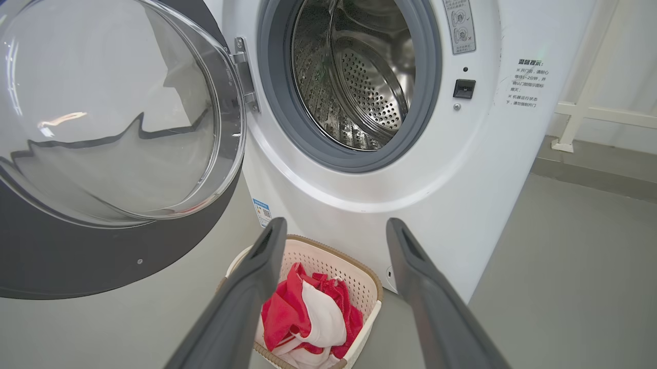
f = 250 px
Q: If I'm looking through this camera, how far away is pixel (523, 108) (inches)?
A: 9.7 inches
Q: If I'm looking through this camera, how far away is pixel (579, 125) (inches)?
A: 31.4 inches
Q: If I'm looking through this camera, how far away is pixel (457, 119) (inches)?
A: 11.9 inches
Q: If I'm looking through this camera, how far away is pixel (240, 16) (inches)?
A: 15.8 inches
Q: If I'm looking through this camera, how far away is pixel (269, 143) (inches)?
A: 20.9 inches
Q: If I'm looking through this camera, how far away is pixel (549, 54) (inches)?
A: 8.5 inches
